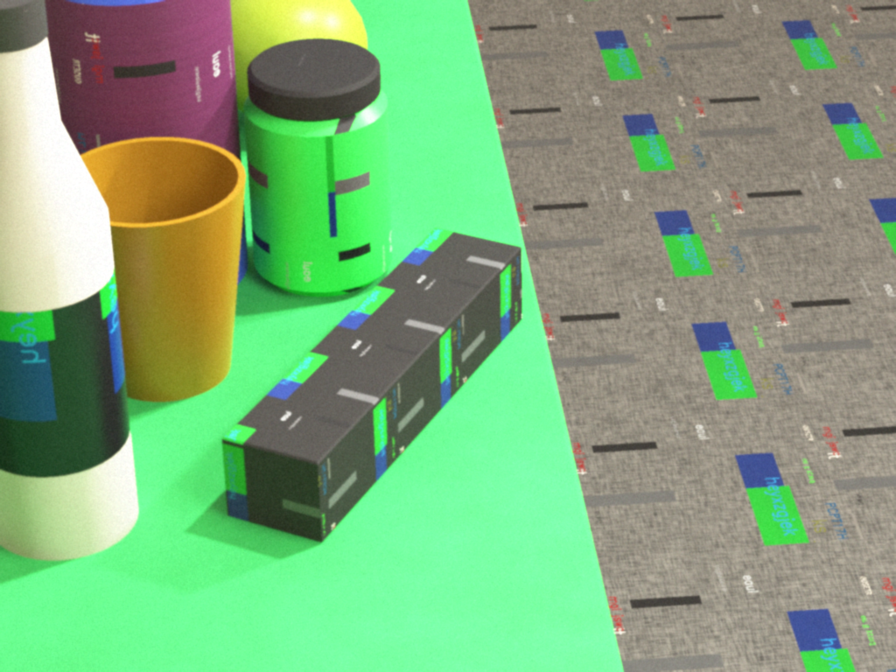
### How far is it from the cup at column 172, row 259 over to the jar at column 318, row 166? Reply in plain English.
From the cup at column 172, row 259 to the jar at column 318, row 166 it is 10.7 centimetres.

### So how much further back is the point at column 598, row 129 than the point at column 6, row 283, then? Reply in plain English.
Subtracting the depth of the point at column 6, row 283 from that of the point at column 598, row 129 gives 223.9 centimetres.

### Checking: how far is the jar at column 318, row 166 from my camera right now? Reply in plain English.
The jar at column 318, row 166 sits 112.3 centimetres from the camera.

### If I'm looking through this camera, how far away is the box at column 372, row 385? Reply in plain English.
The distance from the camera to the box at column 372, row 385 is 102.6 centimetres.

